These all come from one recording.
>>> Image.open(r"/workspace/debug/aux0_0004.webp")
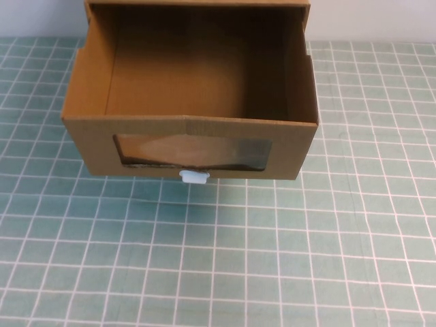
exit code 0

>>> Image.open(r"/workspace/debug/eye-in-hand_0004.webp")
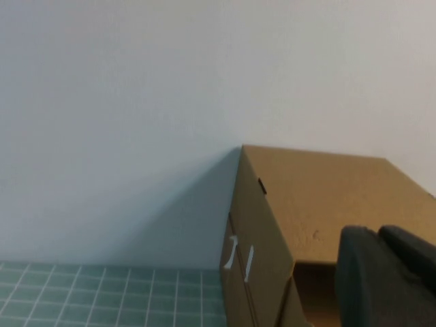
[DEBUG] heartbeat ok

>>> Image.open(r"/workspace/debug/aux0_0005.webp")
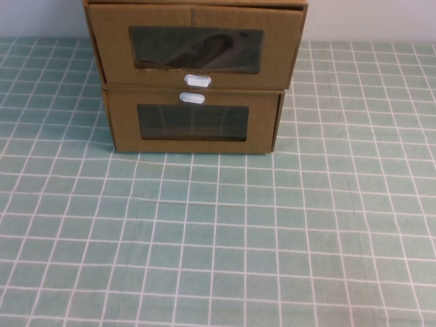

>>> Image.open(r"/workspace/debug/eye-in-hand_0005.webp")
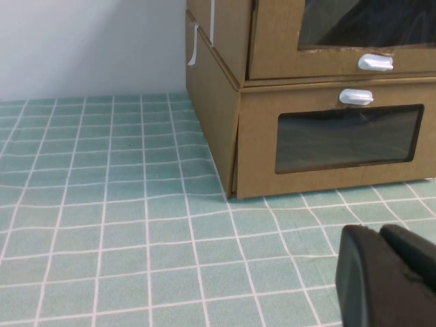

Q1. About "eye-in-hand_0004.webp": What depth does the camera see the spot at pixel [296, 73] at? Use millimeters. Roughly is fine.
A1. 607 mm

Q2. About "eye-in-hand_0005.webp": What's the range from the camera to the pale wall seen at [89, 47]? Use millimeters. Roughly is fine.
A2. 688 mm

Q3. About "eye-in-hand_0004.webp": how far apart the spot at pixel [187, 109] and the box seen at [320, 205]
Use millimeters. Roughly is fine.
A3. 248 mm

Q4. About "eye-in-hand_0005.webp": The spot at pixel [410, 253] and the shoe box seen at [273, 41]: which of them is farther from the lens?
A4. the shoe box seen at [273, 41]

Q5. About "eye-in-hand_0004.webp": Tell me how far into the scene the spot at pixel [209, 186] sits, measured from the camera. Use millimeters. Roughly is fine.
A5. 684 mm

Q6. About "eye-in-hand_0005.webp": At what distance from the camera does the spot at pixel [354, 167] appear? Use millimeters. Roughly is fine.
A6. 499 mm

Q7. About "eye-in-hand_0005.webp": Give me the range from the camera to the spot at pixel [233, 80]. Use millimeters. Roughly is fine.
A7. 443 mm

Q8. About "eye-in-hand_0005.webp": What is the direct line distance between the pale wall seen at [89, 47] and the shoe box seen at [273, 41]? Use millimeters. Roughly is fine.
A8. 402 mm

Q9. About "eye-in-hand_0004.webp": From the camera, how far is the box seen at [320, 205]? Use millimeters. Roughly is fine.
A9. 497 mm

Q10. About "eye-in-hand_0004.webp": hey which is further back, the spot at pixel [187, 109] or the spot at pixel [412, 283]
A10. the spot at pixel [187, 109]

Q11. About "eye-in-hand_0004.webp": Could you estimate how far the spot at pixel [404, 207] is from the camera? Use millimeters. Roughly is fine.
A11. 522 mm

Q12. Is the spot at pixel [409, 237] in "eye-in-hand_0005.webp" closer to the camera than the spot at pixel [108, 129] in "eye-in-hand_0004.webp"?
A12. yep

